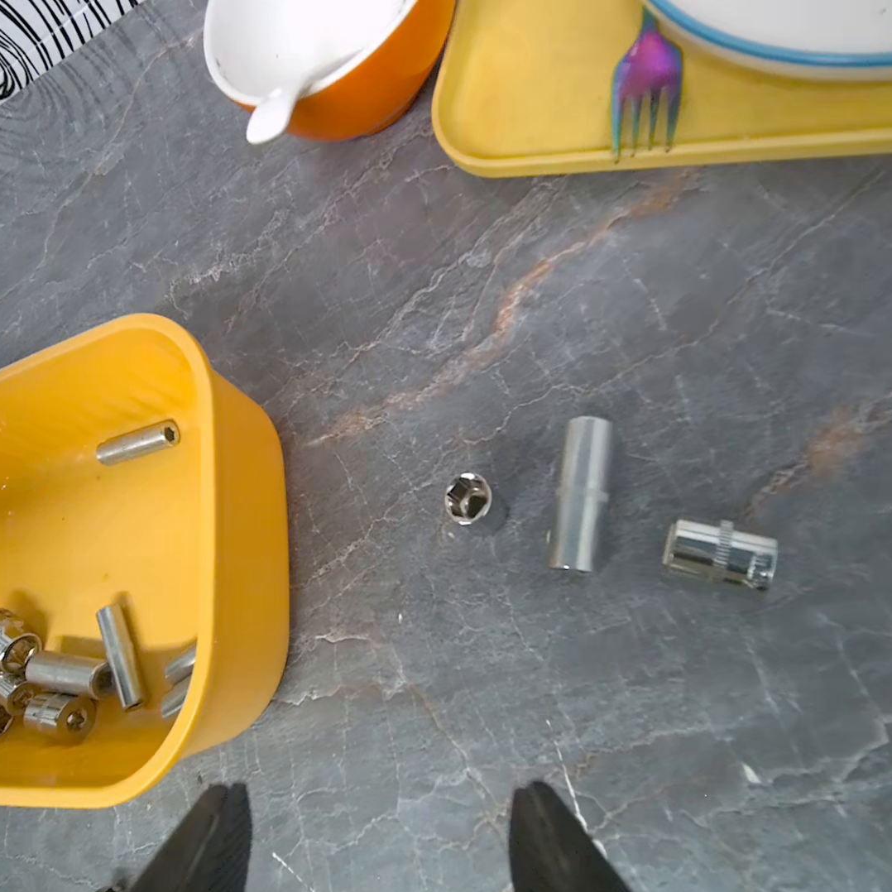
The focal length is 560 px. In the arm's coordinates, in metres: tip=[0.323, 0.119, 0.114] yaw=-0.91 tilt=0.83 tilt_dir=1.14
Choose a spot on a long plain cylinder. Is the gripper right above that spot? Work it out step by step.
Long plain cylinder: pixel (582, 495)
Spot straight below the gripper: (521, 733)
Gap right in the picture: about 0.027 m
Gap up in the picture: about 0.071 m
Picture right, in the arm's axes = (cos(yaw), sin(yaw)) = (cos(-0.91), sin(-0.91)) = (0.614, -0.790)
Picture up, in the arm's axes = (-sin(yaw), cos(yaw)) = (0.790, 0.614)
Move = gap right * picture right + gap up * picture up = 0.027 * (0.614, -0.790) + 0.071 * (0.790, 0.614) = (0.073, 0.022) m
Target = tip + move = (0.323, 0.119) + (0.073, 0.022) = (0.396, 0.141) m
Length of the move = sqrt(0.073^2 + 0.022^2) = 0.076 m
Lined up (within 0.02 m)? 0.076 >= 0.02, so no
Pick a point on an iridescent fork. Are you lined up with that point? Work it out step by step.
Iridescent fork: pixel (645, 84)
Spot straight below the gripper: (521, 733)
Gap right in the picture: about 0.060 m
Gap up in the picture: about 0.216 m
Picture right, in the arm's axes = (cos(yaw), sin(yaw)) = (cos(-0.91), sin(-0.91)) = (0.614, -0.790)
Picture up, in the arm's axes = (-sin(yaw), cos(yaw)) = (0.790, 0.614)
Move = gap right * picture right + gap up * picture up = 0.060 * (0.614, -0.790) + 0.216 * (0.790, 0.614) = (0.207, 0.085) m
Target = tip + move = (0.323, 0.119) + (0.207, 0.085) = (0.530, 0.204) m
Length of the move = sqrt(0.207^2 + 0.085^2) = 0.224 m
Lined up (within 0.02 m)? 0.224 >= 0.02, so no
